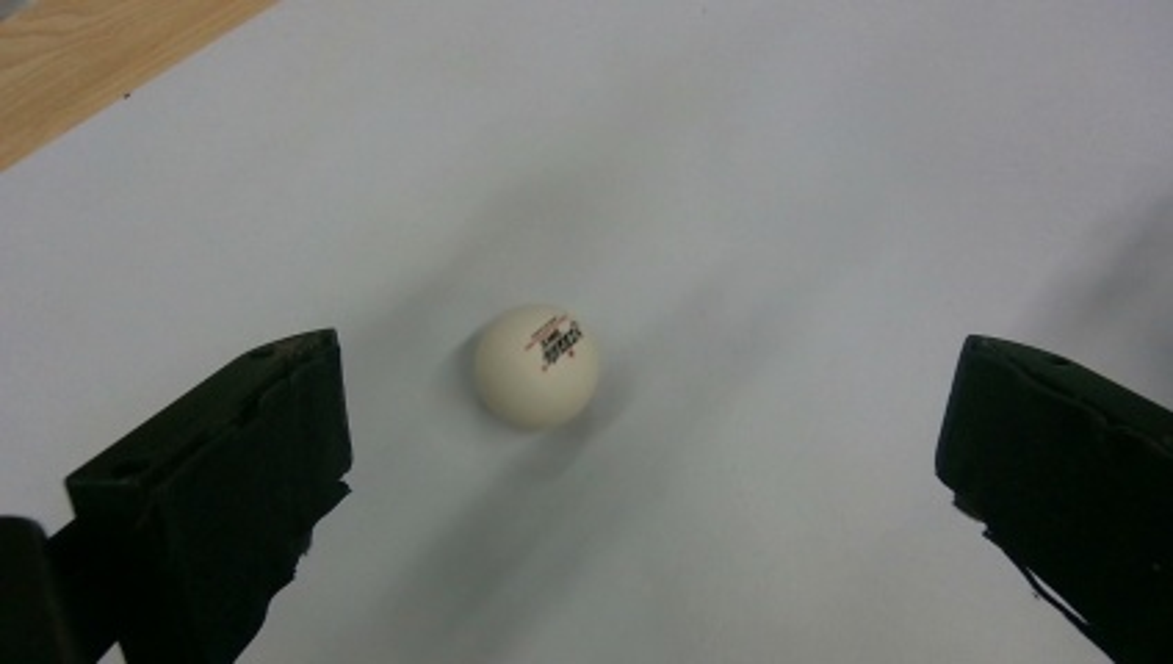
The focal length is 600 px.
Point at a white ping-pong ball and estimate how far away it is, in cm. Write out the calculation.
Position in the image: (538, 363)
Edges: (471, 367), (598, 367)
Span in the image = 598 − 471 = 127 px
Actual span ≈ 3.9 cm
Depth = focal length × actual span / span in the image = 600 × 3.9 / 127 = 18.4 cm
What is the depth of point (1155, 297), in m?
0.237
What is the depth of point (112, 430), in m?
0.198
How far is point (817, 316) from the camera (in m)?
0.226
